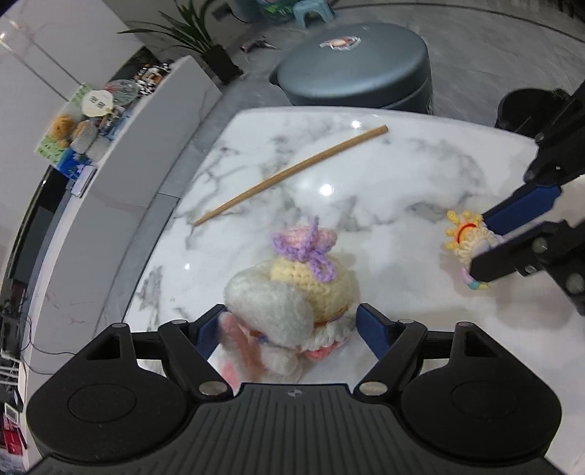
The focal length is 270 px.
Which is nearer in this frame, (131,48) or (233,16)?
(131,48)

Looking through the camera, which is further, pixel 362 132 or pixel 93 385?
pixel 362 132

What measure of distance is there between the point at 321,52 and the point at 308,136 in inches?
7.40

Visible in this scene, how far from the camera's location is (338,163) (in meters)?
0.230

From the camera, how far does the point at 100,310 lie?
3.213ft

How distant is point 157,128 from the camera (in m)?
1.020

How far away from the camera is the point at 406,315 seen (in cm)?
16.0

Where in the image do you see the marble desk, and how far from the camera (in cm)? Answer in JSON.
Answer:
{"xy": [384, 183], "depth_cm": 20.4}

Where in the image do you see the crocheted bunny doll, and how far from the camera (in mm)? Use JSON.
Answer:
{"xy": [293, 292], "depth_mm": 106}

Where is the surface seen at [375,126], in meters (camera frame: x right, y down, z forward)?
(0.076, -0.109, 0.230)

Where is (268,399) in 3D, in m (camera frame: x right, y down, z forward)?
(-0.006, 0.035, 0.054)

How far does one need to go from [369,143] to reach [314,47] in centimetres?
24.3

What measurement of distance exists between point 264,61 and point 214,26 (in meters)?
0.530

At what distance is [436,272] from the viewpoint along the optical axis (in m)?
0.162

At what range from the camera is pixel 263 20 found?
1.488 meters

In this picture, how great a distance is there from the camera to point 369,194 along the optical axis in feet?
0.675

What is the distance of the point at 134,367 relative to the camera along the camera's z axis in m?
0.061

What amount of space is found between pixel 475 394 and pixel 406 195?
0.166 m

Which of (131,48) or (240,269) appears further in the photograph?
(131,48)
